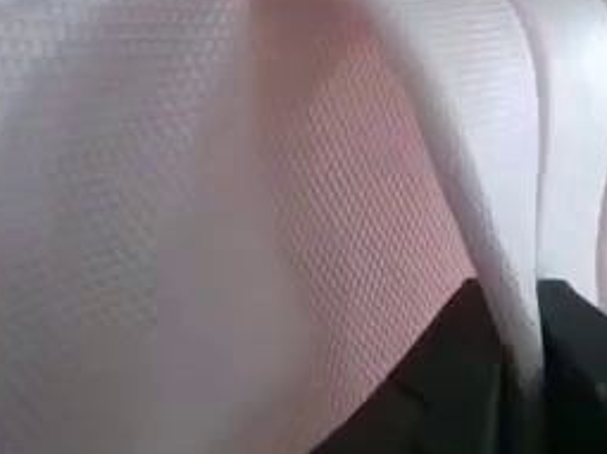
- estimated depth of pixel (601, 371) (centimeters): 7.3
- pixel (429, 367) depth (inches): 3.1
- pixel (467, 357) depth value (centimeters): 7.9
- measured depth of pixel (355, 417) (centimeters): 7.0
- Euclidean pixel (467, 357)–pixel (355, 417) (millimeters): 16
